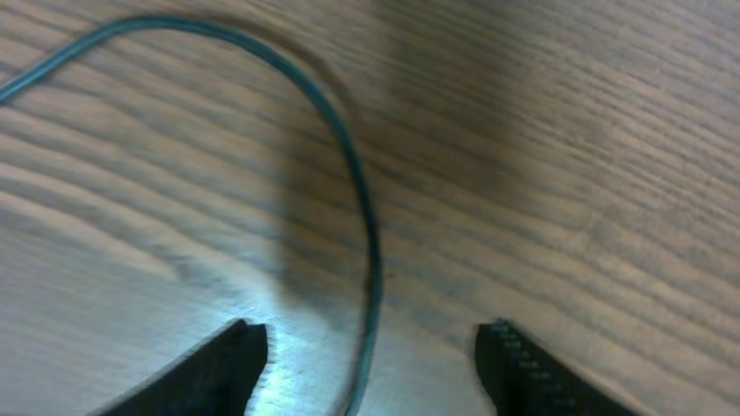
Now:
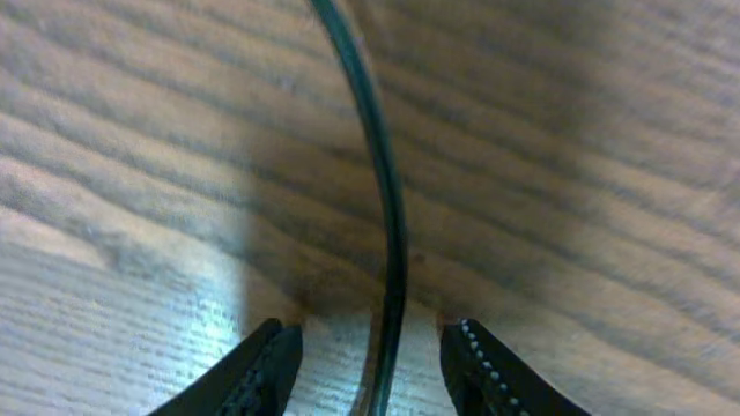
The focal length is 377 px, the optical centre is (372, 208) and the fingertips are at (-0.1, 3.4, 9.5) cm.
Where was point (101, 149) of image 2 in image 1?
[181, 200]
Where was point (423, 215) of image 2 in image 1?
[394, 246]
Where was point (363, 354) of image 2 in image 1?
[351, 342]
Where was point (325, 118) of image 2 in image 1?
[330, 182]
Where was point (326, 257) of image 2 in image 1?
[329, 274]
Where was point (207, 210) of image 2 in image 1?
[250, 241]
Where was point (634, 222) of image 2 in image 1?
[532, 252]
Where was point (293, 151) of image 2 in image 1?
[308, 204]
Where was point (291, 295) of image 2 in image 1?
[305, 299]
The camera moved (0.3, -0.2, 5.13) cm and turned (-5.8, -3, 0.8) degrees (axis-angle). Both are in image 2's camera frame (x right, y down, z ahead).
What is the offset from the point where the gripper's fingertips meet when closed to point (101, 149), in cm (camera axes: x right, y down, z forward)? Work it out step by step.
Match in image 1: (181, 200)
Lens distortion: small
Corrected for the turn = (181, 200) rotated by (5.8, 3, -0.8) degrees = (204, 165)
Shift in x = 204 − 101 = 103 px
Pixels from centre = 204 − 372 = -168 px
Depth = (focal length × move right − pixels from centre × move ahead) / shift = (377 × 0.3 − (-168) × 5.13) / 103 = (113.1 − (-861.84)) / 103 = 974.94 / 103 = 9.5 cm
Right of the camera = (x − centre x) × depth / focal length = (101 − 372) × 9.5 / 377 = -6.8 cm
Down from the camera = (y − centre y) × depth / focal length = (149 − 208) × 9.5 / 377 = -1.5 cm
Offset = (right, down, depth) − fingertips = (-6.8, -1.5, 9.5) − (-0.1, 3.4, 9.5) = (-6.7, -4.9, 0.0) cm
Between the fingers? no
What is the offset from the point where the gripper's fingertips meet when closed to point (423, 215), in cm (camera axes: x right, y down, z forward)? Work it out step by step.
Match in image 1: (394, 246)
Lens distortion: small
Corrected for the turn = (394, 246) rotated by (5.8, 3, -0.8) degrees = (414, 207)
Shift in x = 414 − 423 = -9 px, too small to triangulate
Depth by eye ≈ 10.0 cm
Right of the camera = (x − centre x) × depth / focal length = (423 − 372) × 10.0 / 377 = 1.4 cm
Down from the camera = (y − centre y) × depth / focal length = (215 − 208) × 10.0 / 377 = 0.2 cm
Offset = (right, down, depth) − fingertips = (1.4, 0.2, 10.0) − (-0.1, 3.4, 9.5) = (1.5, -3.2, 0.5) cm
Between the fingers? no
